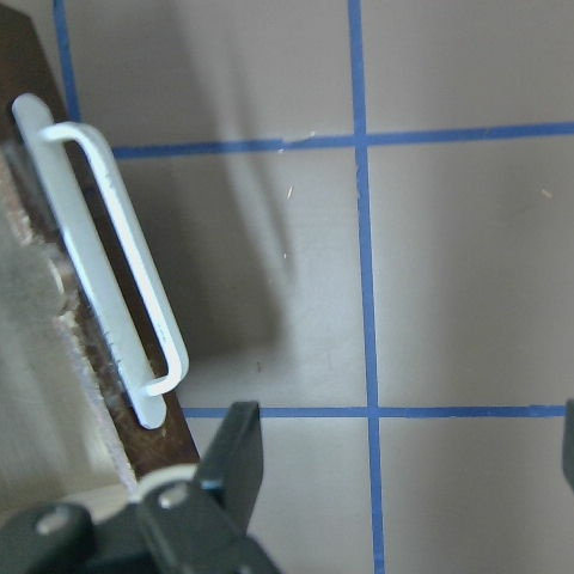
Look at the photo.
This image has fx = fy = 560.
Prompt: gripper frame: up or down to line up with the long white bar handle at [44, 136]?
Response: Up.

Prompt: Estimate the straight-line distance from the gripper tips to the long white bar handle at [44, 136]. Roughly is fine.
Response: Around 11 in.

